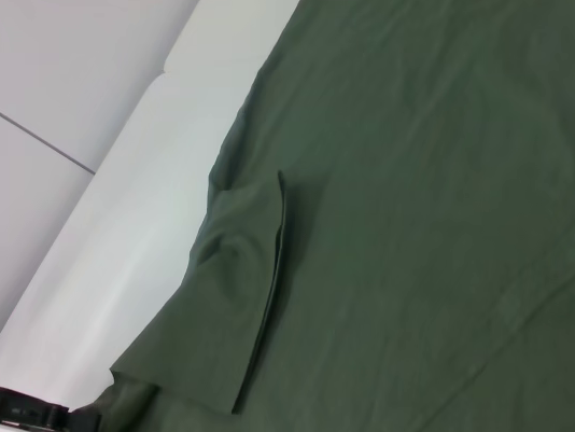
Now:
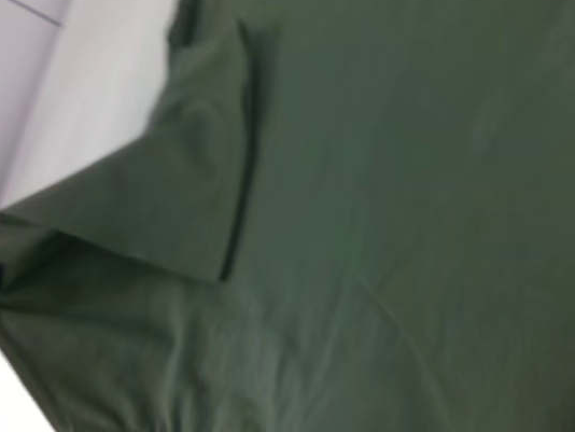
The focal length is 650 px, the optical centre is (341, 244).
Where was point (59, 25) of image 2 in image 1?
[93, 172]
